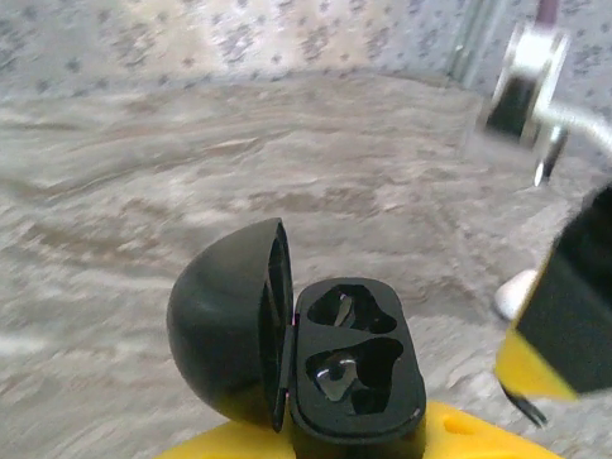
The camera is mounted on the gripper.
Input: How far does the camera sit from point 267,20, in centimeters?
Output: Looks like 58.2 cm.
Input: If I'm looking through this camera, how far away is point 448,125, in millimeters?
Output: Roughly 624 mm from the viewpoint.
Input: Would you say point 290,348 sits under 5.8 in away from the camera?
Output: yes
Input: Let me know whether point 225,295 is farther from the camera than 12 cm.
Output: no
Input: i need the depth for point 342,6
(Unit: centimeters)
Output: I'd say 63.6 cm.
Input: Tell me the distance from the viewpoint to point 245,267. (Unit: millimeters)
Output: Maybe 74 mm.
